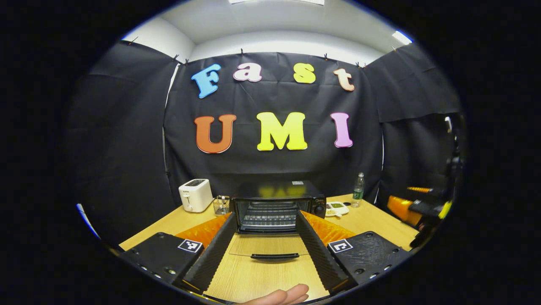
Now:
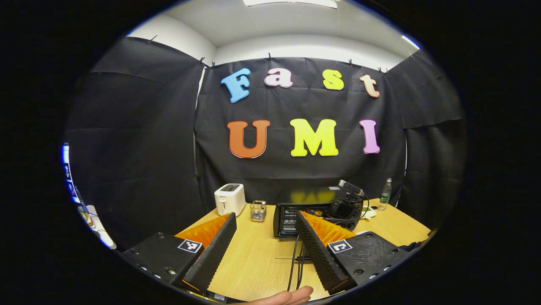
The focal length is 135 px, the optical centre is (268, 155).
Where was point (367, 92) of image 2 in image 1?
[341, 86]
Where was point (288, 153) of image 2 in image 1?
[255, 147]
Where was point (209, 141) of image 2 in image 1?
[177, 137]
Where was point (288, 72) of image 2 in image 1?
[259, 67]
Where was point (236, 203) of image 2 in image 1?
[200, 198]
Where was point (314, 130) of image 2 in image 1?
[282, 124]
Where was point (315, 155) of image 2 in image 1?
[282, 149]
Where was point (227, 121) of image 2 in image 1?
[195, 116]
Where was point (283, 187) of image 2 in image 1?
[249, 182]
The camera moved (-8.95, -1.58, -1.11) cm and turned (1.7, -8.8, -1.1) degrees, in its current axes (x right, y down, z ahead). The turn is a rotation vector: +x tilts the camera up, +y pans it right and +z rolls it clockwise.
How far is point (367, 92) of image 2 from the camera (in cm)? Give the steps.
Match in image 1: (341, 86)
Lens distortion: too large to triangulate
Depth by eye ≈ 77.5 cm
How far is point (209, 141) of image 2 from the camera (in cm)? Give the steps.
Match in image 1: (177, 137)
Lens distortion: too large to triangulate
Depth by eye ≈ 90.2 cm
